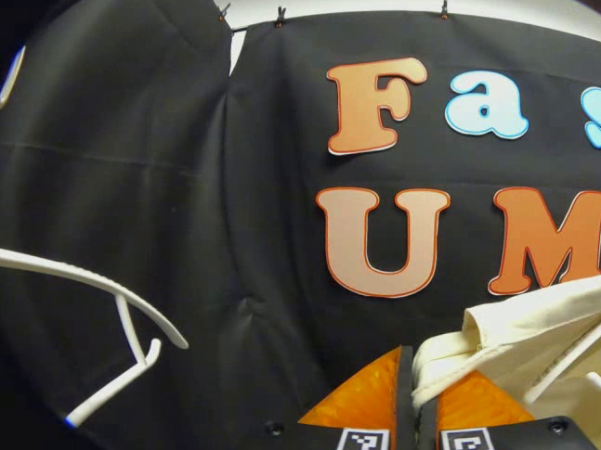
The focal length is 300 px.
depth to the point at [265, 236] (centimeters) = 83.9
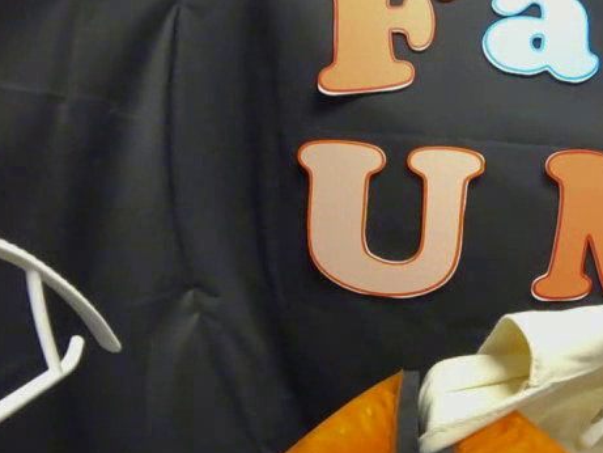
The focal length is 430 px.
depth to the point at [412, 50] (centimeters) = 68.0
